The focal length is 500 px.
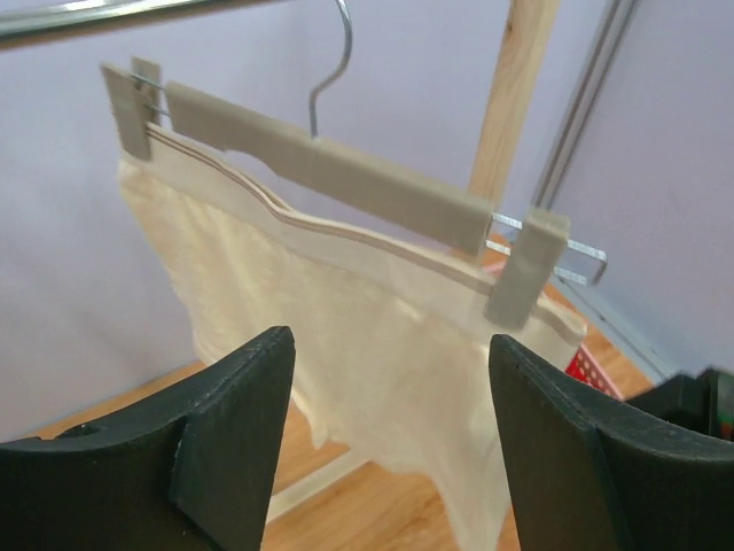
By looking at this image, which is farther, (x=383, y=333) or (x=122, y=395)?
(x=122, y=395)

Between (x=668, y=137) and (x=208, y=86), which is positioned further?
(x=668, y=137)

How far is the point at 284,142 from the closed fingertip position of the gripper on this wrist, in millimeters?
142

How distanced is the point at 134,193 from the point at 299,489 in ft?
1.26

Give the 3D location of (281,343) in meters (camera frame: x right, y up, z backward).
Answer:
(-0.024, -0.020, -0.142)

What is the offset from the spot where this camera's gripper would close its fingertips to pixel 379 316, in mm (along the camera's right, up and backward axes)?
(2, -3, -134)

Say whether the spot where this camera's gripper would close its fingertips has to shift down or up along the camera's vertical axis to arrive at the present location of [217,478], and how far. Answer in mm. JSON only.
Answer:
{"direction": "down", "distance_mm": 19}

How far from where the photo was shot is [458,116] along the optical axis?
65.0 centimetres

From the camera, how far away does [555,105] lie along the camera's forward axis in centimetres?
74.0

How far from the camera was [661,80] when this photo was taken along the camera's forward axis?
0.64 metres

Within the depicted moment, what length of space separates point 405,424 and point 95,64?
366mm

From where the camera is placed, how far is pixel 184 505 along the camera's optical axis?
8.1cm

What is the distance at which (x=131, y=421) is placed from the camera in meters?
0.08

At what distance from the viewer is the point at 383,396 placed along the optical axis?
1.081ft

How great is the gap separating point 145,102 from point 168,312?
385mm

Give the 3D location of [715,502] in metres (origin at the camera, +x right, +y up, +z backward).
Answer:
(0.035, -0.023, -0.048)

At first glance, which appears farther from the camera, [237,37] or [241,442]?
[237,37]

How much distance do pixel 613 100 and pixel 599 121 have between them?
1.55 inches

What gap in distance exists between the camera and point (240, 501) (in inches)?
4.34

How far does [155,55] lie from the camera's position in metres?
0.42

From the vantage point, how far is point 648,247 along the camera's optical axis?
74.9 centimetres

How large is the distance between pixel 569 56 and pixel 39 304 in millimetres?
724

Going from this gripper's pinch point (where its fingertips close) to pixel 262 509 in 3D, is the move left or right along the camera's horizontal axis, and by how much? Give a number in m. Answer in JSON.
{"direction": "left", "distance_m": 0.033}

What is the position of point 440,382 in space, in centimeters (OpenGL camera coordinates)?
(4.2, -6.1, -27.8)

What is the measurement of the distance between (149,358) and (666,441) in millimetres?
682

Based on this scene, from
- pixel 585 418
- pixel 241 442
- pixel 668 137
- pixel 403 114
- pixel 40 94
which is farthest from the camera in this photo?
pixel 668 137

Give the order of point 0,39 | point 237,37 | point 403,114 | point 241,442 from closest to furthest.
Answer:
1. point 241,442
2. point 0,39
3. point 237,37
4. point 403,114
